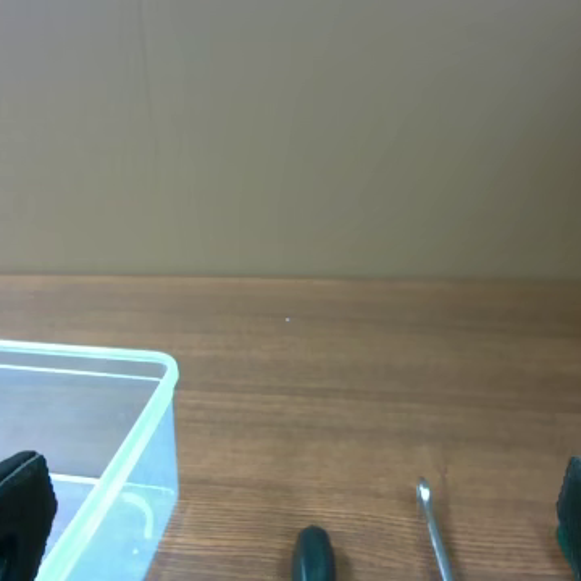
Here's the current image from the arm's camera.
Lateral shift needed to align the end effector with the small metal wrench?
a: left by 7.3 cm
b: right by 7.3 cm
Answer:
b
What side-to-side motion aligns the claw with the black-red screwdriver?
Answer:
Right by 0.2 cm.
How much further along its pointing direction must the tool tip go to reach the level of the small metal wrench?
a: 27.3 cm
b: 13.1 cm
c: 6.3 cm
Answer:
b
Robot self-check: advance 30 cm in gripper direction; still short of the black-red screwdriver?
a: Yes
b: No
Answer:
b
